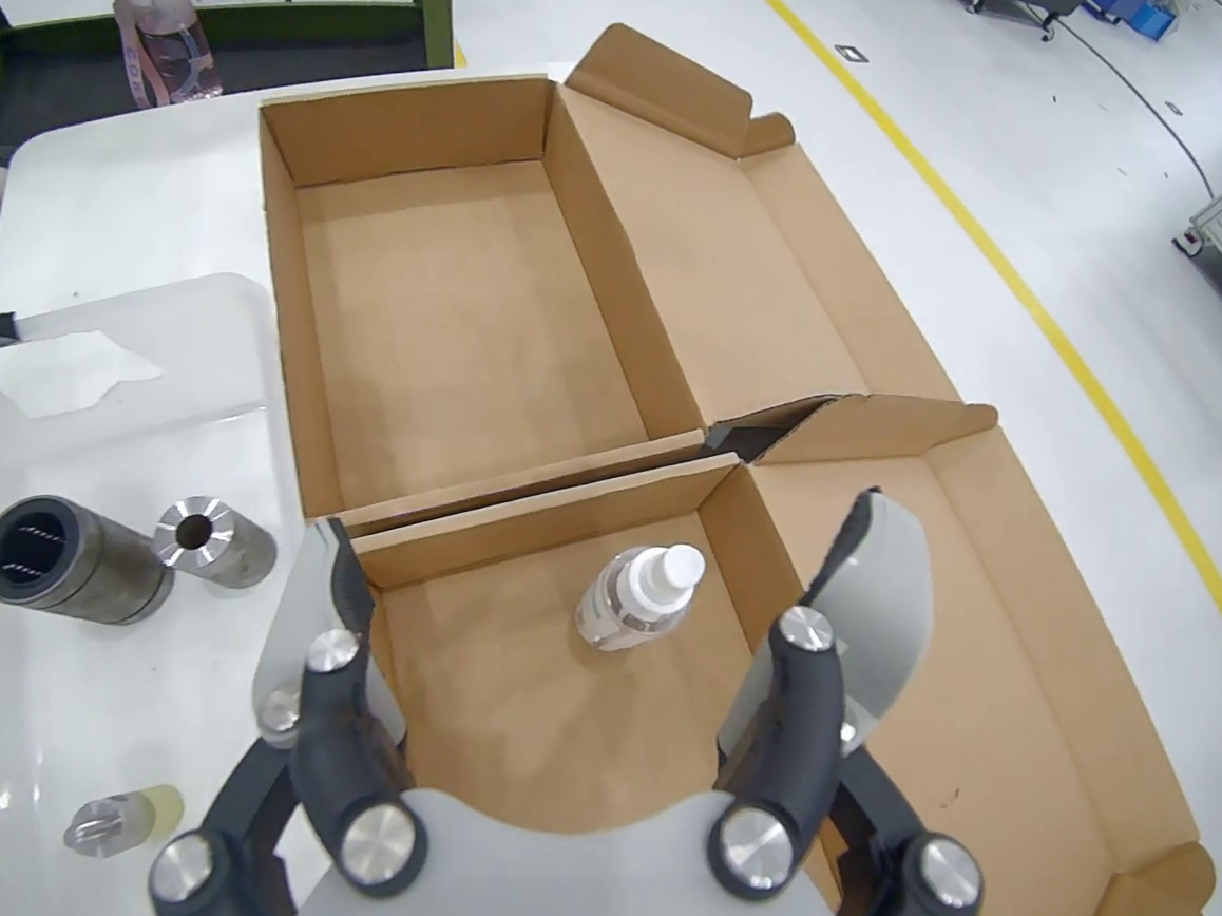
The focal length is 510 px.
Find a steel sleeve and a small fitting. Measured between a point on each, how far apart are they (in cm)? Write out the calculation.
Steel sleeve: pixel (212, 544), depth ≈ 24.3 cm
Small fitting: pixel (123, 818), depth ≈ 20.3 cm
Gap across the image ≈ 11.8 cm
Depth gap = 24.3 - 20.3 = 4.0 cm
Straight-line distance = sqrt(gap across the image^2 + depth gap^2) = sqrt(11.8^2 + 4.0^2) = 12.5 cm
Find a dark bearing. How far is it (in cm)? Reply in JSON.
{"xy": [71, 568], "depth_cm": 21.2}
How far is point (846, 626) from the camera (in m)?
0.09
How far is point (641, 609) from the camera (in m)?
0.20
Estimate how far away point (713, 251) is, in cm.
36.8
